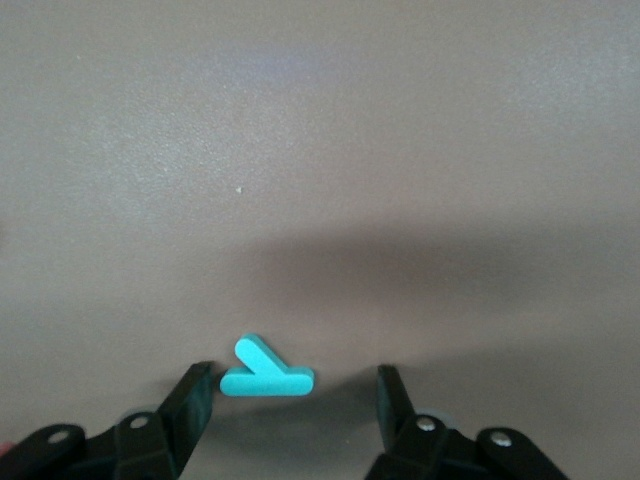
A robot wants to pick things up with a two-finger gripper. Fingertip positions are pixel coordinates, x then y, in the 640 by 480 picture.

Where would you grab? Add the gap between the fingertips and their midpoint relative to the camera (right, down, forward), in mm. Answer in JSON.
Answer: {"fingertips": [[239, 317], [285, 413]], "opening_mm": 43, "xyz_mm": [-23, 49, 151]}

